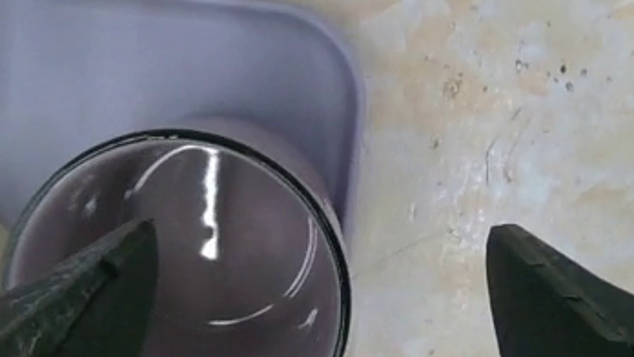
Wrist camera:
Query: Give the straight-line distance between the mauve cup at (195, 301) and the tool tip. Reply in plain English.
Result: The mauve cup at (195, 301) sits 5.2 in from the gripper's fingertips.
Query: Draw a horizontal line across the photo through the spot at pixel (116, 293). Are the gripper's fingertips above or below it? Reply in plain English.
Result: The gripper's fingertips appear above the spot at pixel (116, 293) in the photo.
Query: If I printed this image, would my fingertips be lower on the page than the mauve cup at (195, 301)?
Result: No.
